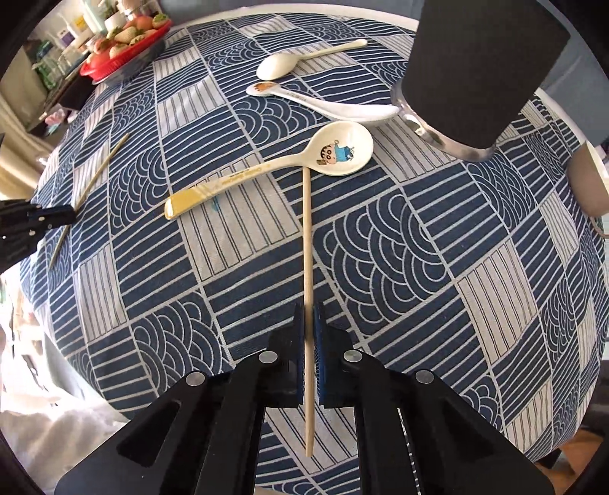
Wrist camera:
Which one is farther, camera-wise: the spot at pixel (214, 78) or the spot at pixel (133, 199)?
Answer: the spot at pixel (214, 78)
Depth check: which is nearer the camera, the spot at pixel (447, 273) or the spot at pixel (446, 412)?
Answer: the spot at pixel (446, 412)
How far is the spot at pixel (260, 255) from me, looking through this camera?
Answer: 5.6 inches
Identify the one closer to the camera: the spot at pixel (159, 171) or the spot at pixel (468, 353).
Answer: the spot at pixel (468, 353)
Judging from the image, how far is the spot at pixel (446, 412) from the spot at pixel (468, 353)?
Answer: 4.1 inches
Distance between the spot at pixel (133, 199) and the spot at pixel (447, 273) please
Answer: 9.9 inches
